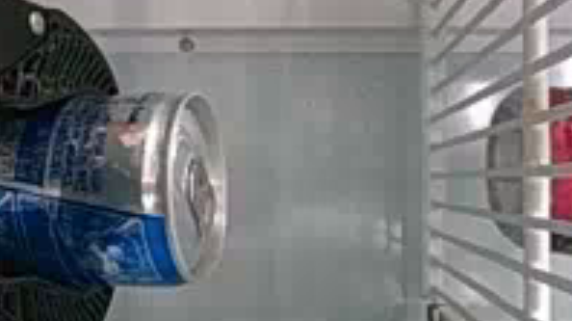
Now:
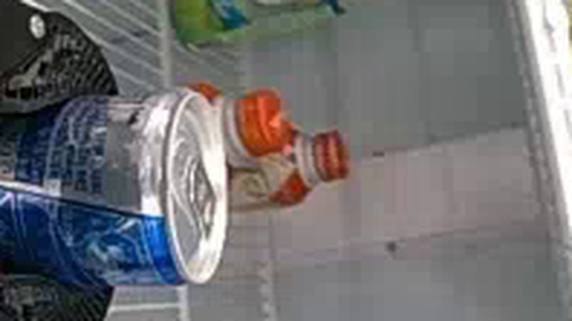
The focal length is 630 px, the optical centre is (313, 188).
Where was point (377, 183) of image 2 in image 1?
out of view
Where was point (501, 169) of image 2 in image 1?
out of view
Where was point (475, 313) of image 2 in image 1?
[295, 151]
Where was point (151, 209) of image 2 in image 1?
moved
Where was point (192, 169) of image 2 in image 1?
moved
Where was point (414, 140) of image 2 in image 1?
out of view
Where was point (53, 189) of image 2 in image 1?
moved
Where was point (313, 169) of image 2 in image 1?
out of view
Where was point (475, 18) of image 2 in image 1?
out of view
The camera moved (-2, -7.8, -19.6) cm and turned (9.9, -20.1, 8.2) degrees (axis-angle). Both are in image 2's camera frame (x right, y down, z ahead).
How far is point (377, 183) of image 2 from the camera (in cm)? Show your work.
Match in image 1: out of view, so can't triangulate
Estimated depth ≈ 61.1 cm
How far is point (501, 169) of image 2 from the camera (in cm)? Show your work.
Match in image 1: out of view, so can't triangulate
Estimated depth ≈ 57.0 cm
